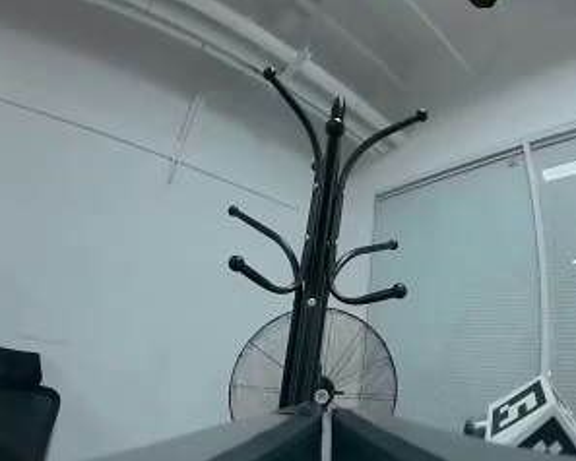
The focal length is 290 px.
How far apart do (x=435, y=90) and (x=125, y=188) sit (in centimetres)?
218.1

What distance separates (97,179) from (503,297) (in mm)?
2109

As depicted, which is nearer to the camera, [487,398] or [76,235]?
[487,398]

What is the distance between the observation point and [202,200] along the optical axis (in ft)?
5.619

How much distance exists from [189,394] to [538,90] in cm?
261.4

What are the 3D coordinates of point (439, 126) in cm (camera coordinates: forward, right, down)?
(184.3, 102.2, -74.8)

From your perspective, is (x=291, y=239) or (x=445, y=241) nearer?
(x=445, y=241)

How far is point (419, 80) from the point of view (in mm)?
2147

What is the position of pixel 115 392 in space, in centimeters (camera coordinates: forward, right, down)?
(120.5, -86.6, 75.6)

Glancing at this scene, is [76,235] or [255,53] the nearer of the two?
[76,235]

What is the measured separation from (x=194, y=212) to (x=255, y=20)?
1.416 m

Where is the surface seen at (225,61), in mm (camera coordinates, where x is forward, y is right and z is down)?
(1602, -365, -976)

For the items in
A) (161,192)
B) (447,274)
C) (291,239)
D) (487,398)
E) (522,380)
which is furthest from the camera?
(291,239)

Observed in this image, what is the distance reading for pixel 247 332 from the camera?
164.8 cm

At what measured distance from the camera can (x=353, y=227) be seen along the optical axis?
2.169 meters

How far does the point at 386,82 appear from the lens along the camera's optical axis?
2.370 metres

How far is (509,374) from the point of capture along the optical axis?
992 mm

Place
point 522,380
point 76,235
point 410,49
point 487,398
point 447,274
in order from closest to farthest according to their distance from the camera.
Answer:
point 522,380 → point 487,398 → point 76,235 → point 447,274 → point 410,49

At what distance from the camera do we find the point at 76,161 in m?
1.374

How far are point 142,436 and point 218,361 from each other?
1.855 ft

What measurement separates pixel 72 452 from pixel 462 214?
239.5cm

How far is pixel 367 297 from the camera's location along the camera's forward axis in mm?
392

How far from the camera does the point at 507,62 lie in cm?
152.6
